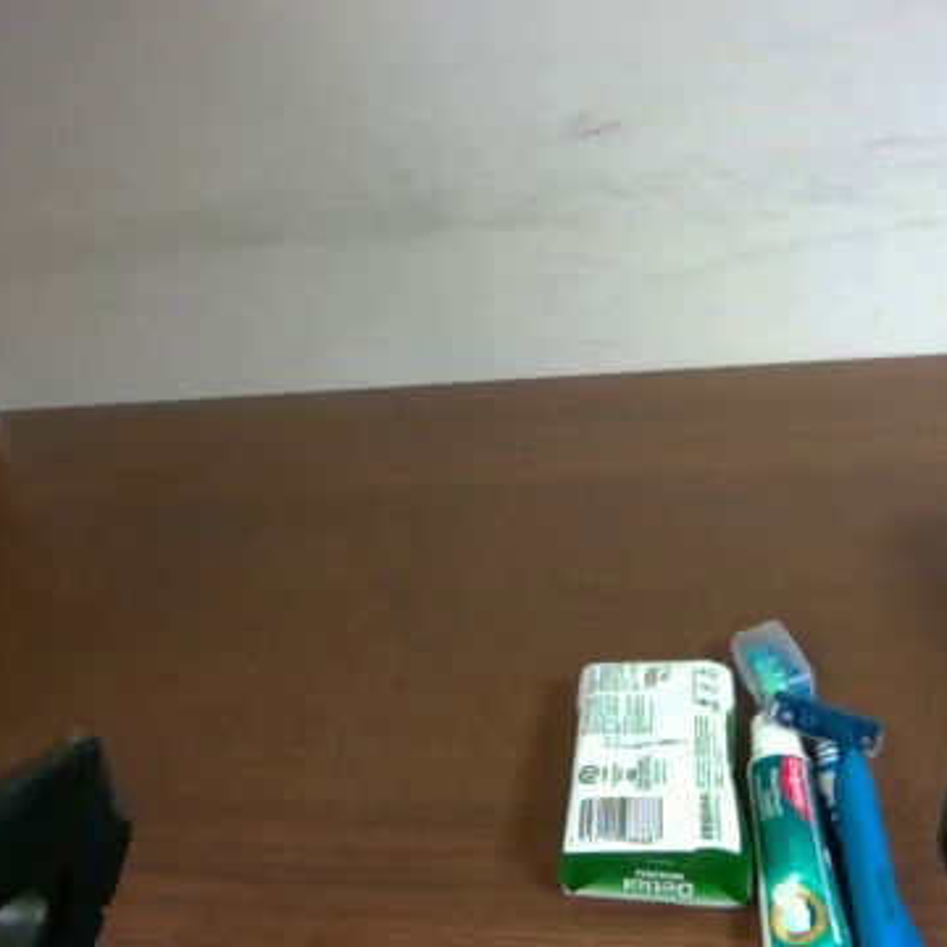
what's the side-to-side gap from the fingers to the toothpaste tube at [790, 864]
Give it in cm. 7.5 centimetres to the right
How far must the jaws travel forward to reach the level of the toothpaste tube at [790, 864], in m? ~0.104 metres
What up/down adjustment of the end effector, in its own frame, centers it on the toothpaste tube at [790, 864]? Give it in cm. 14.1 centimetres down
